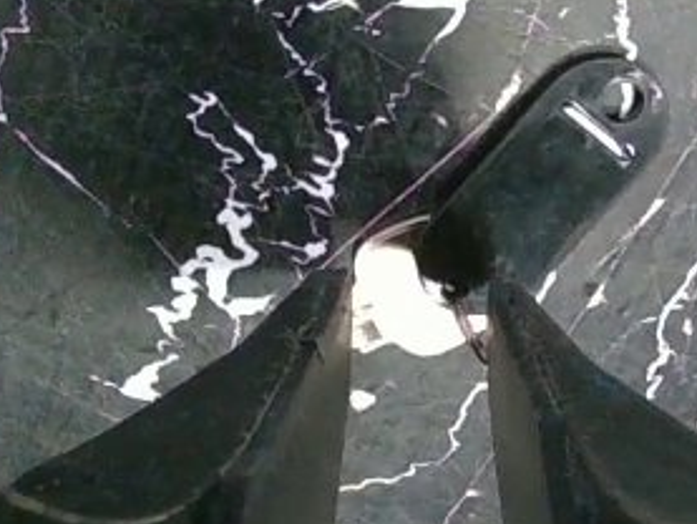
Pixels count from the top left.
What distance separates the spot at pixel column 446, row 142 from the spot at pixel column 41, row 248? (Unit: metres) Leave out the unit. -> 0.06
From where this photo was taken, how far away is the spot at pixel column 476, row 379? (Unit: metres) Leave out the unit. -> 0.18
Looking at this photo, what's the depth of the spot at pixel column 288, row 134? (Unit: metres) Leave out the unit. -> 0.15
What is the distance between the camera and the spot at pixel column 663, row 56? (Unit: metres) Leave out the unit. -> 0.14
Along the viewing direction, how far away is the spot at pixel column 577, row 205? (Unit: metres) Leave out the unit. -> 0.16
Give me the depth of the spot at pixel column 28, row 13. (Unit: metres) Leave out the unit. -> 0.13
